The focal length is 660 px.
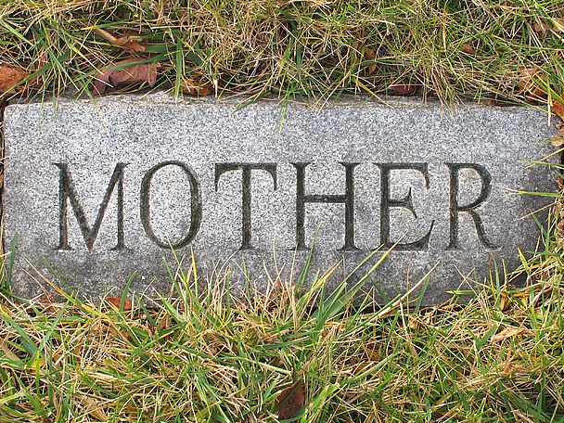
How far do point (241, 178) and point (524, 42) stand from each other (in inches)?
43.6

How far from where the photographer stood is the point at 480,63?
229 centimetres

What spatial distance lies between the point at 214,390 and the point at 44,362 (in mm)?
606

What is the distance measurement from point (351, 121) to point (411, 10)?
43 cm

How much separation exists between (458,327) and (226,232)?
855mm

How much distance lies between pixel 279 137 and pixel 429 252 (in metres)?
0.65

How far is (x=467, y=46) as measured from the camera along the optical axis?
2306 mm

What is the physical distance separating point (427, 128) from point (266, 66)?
601 millimetres

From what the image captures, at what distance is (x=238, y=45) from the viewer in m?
2.31

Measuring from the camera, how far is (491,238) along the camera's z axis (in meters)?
2.25

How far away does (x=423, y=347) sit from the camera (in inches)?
88.6

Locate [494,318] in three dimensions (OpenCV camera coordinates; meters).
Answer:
(0.73, 0.37, 2.23)

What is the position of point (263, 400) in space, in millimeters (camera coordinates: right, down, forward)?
(-58, 608, 2131)

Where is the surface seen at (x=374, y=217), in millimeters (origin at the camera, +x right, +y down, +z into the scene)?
(317, 21, 2257)

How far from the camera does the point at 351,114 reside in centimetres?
227

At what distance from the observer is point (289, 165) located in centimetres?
226

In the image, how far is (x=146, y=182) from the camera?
2.29 metres

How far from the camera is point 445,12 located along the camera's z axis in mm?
2280
